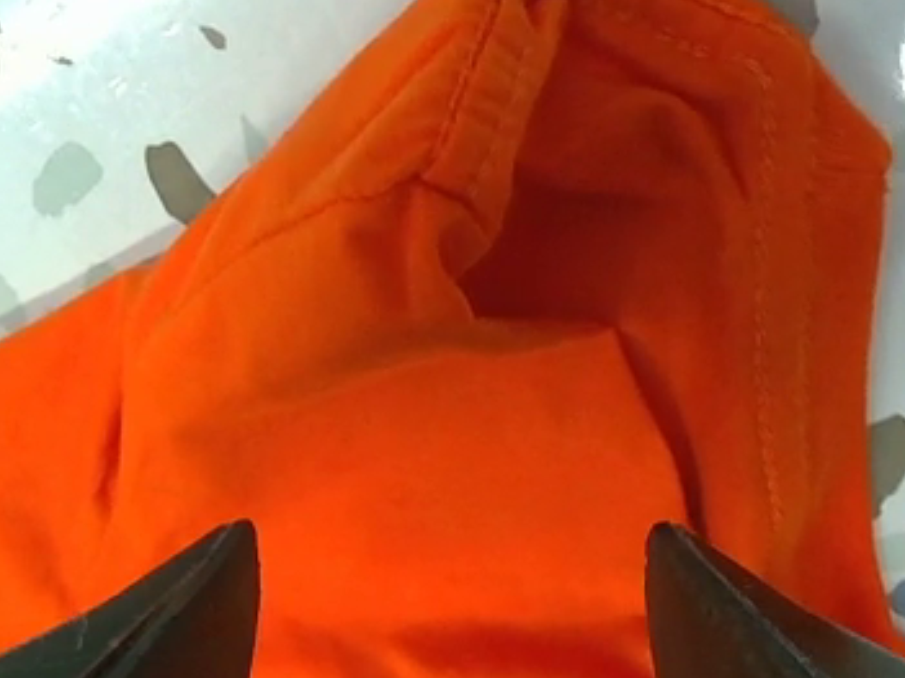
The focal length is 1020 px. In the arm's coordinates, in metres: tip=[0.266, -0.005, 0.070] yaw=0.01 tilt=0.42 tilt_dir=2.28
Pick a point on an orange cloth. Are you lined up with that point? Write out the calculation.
Orange cloth: at (532, 305)
Where the gripper would land: (530, 374)
Error right in the picture ≈ 0.000 m
Error up in the picture ≈ 0.014 m
Picture right, in the arm's axes = (cos(yaw), sin(yaw)) = (cos(0.01), sin(0.01)) = (1.000, 0.010)
Picture up, in the arm's axes = (-sin(yaw), cos(yaw)) = (-0.010, 1.000)
Move = error right × picture right + error up × picture up = 0.000 × (1.000, 0.010) + 0.014 × (-0.010, 1.000) = (0.000, 0.014) m
Target = tip + move = (0.266, -0.005) + (0.000, 0.014) = (0.266, 0.009) m
Length of the move = √(0.000² + 0.014²) = 0.014 m
Lined up (within 0.02 m)? 0.014 < 0.02, so yes
